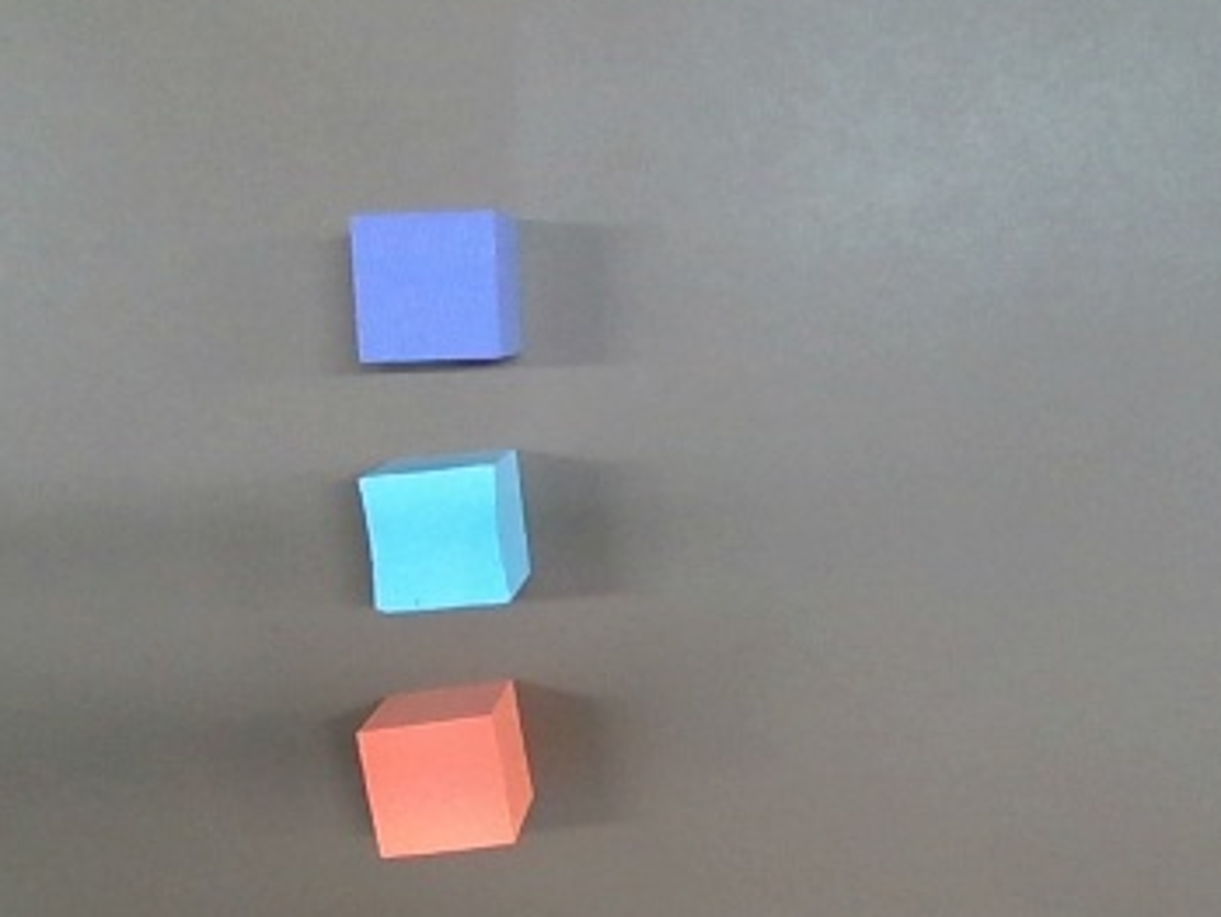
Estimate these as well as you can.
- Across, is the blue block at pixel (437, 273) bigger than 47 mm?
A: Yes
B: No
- A
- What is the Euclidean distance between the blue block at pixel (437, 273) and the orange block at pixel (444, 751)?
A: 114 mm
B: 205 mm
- B
